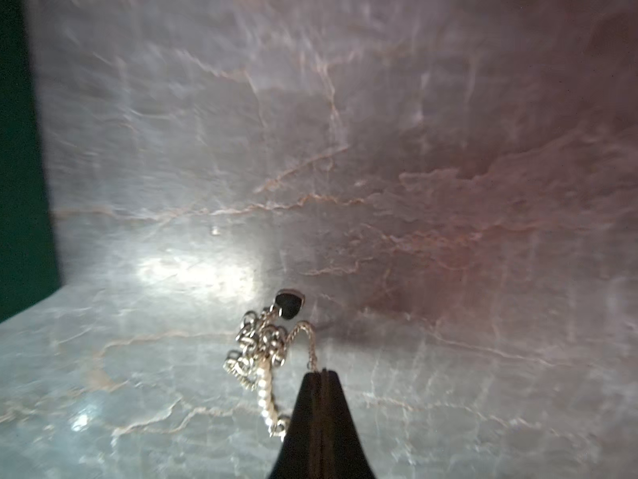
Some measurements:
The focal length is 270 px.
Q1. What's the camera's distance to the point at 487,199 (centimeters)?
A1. 9.6 centimeters.

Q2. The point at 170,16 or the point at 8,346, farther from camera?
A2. The point at 8,346.

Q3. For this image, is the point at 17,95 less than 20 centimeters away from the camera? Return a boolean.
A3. True

